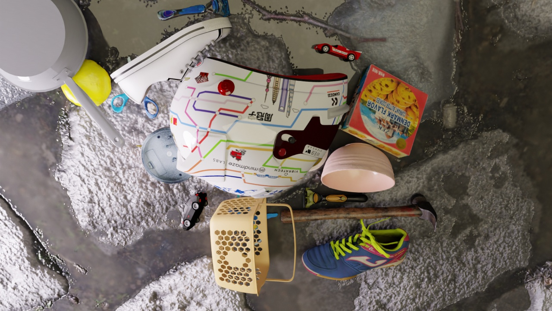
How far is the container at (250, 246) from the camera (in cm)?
83.2
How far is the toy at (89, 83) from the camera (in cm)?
77.7
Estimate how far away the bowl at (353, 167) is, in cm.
82.0
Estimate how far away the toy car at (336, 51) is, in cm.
79.5
